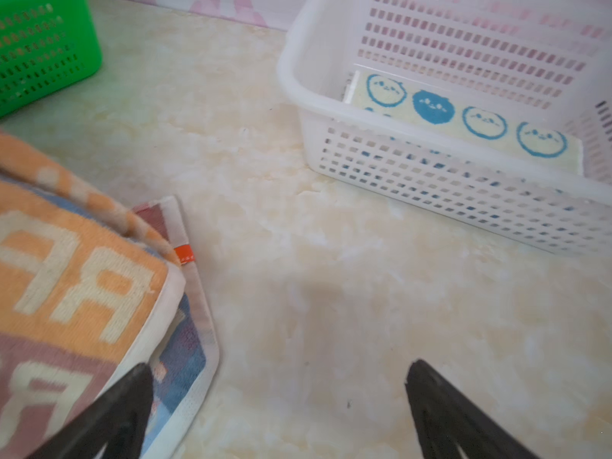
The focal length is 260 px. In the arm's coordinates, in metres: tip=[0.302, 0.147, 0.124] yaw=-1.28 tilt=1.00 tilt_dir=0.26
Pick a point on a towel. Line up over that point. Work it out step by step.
Towel: pixel (12, 277)
Spot straight below the gripper: (268, 383)
Offset right in the image ≈ -0.123 m
Offset up in the image ≈ 0.039 m
Image right, in the arm's axes = (cos(yaw), sin(yaw)) = (cos(-1.28), sin(-1.28)) = (0.287, -0.958)
Image up, in the arm's axes = (-sin(yaw), cos(yaw)) = (0.958, 0.287)
Move = offset right · image right + offset up · image up = -0.123 · (0.287, -0.958) + 0.039 · (0.958, 0.287) = (0.002, 0.129) m
Goal = tip + move = (0.302, 0.147) + (0.002, 0.129) = (0.304, 0.276) m
Length of the move = √(0.002² + 0.129²) = 0.129 m
Lined up before moving (within 0.02 m)? 0.129 ≥ 0.02, so no
